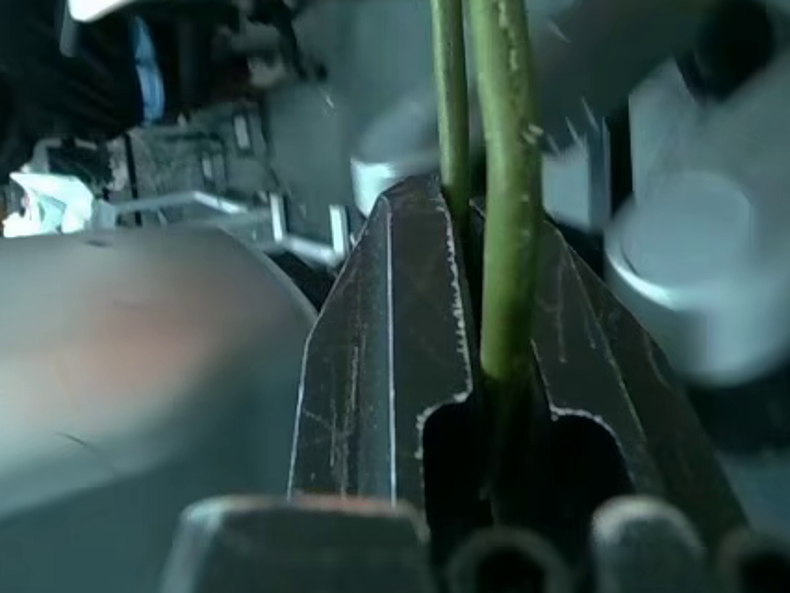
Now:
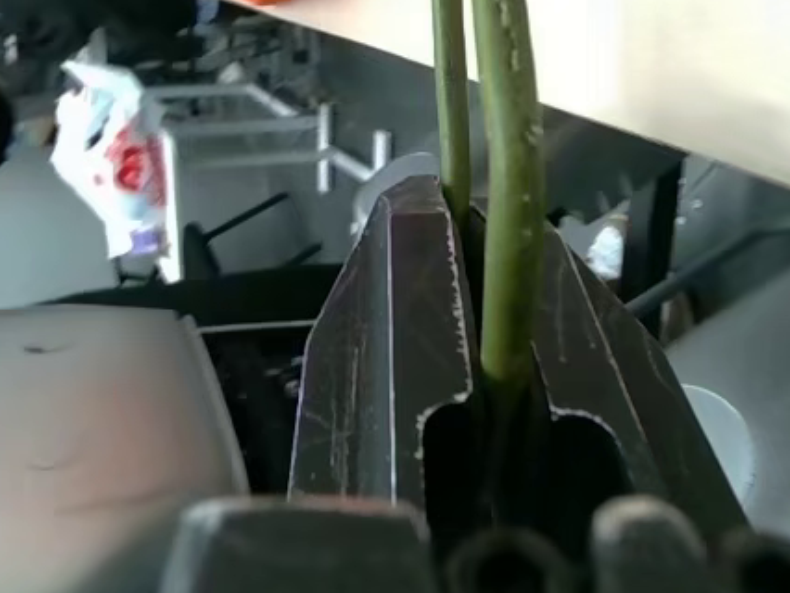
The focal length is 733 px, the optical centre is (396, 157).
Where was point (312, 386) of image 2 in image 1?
on the gripper
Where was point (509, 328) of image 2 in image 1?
on the gripper
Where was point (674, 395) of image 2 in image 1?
on the gripper
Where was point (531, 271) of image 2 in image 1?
on the gripper
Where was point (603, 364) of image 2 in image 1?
on the gripper
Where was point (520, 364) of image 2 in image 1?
on the gripper
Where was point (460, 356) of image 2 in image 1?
on the gripper
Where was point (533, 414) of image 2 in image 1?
on the gripper
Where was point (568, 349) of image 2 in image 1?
on the gripper
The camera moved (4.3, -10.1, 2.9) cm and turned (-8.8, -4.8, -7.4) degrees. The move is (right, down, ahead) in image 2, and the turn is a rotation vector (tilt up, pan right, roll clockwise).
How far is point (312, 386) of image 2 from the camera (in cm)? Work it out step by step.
Same point in image 1: it moves with the camera, so can't triangulate
Depth ≈ 6.4 cm
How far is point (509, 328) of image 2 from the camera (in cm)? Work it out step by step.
Same point in image 1: it moves with the camera, so can't triangulate
Depth ≈ 6.1 cm
